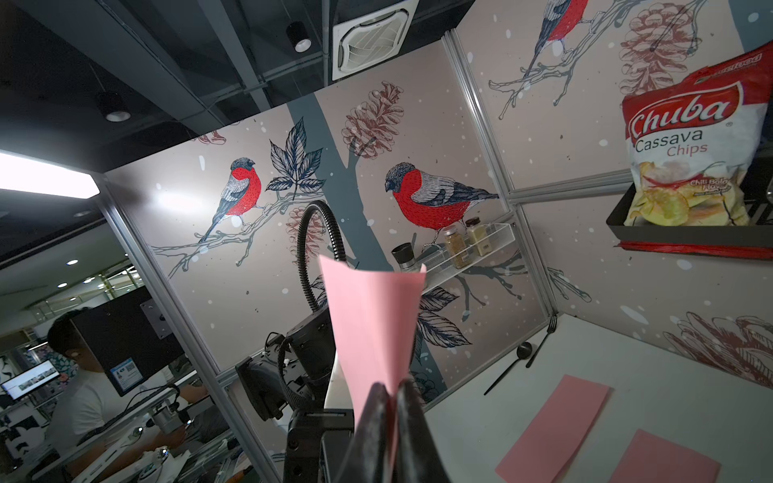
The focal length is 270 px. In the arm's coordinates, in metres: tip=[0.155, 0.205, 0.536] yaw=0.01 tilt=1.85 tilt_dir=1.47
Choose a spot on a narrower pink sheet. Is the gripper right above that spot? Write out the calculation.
Narrower pink sheet: pixel (374, 354)
Where the gripper would land: (389, 393)
Gap right in the image ≈ -0.001 m
Gap up in the image ≈ 0.004 m
Image right, in the arm's axes = (cos(yaw), sin(yaw)) = (cos(0.01), sin(0.01)) = (1.000, 0.010)
Image up, in the arm's axes = (-sin(yaw), cos(yaw)) = (-0.010, 1.000)
Move = gap right × image right + gap up × image up = -0.001 × (1.000, 0.010) + 0.004 × (-0.010, 1.000) = (-0.001, 0.004) m
Target = tip + move = (0.155, 0.205) + (-0.001, 0.004) = (0.154, 0.209) m
Length of the move = √((-0.001)² + 0.004²) = 0.004 m
Lined up (within 0.02 m)? 0.004 < 0.02, so yes
